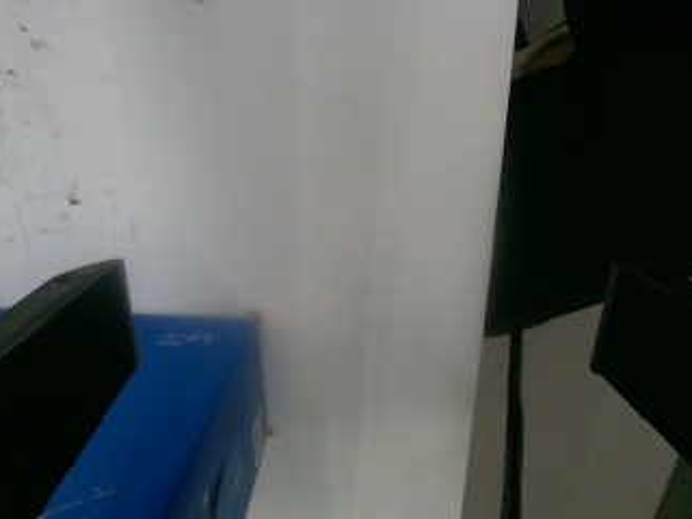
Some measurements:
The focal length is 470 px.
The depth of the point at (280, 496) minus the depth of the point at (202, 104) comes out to 103 millimetres.
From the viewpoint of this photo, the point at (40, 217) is 288 millimetres away.
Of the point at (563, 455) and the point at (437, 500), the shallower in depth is the point at (437, 500).
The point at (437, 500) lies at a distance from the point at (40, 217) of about 344 millimetres.
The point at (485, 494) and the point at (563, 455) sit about 207 millimetres from each other.
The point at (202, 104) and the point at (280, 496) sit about 293 millimetres from each other.
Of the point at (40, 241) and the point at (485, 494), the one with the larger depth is the point at (485, 494).
